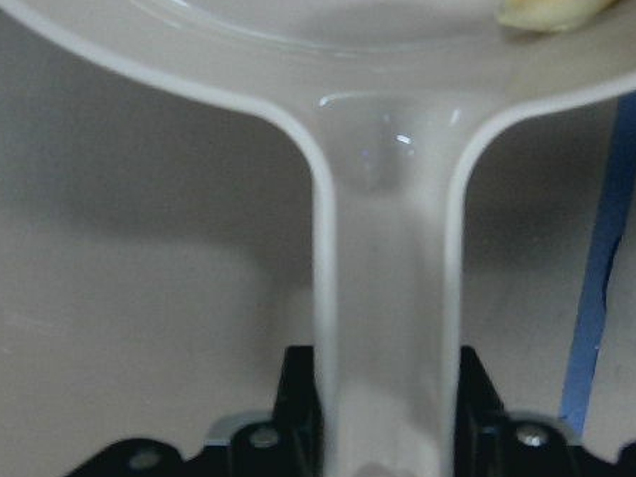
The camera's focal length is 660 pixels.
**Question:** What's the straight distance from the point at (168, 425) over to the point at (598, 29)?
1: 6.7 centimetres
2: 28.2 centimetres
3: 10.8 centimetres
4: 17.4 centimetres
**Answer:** 4

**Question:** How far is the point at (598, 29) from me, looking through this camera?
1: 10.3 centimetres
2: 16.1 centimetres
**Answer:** 2

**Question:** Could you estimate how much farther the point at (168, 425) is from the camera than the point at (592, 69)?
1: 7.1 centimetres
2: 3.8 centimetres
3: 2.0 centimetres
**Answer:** 1

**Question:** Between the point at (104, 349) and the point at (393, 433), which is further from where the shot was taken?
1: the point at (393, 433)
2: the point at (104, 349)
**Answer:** 2

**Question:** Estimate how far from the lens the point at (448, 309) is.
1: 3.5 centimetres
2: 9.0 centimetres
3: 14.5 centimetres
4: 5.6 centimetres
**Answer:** 3

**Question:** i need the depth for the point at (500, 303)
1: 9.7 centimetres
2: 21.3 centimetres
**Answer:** 2

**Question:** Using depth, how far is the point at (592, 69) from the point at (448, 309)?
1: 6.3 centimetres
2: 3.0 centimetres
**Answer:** 1

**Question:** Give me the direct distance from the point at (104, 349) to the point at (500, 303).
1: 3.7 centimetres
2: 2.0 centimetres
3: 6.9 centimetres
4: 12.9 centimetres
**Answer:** 4

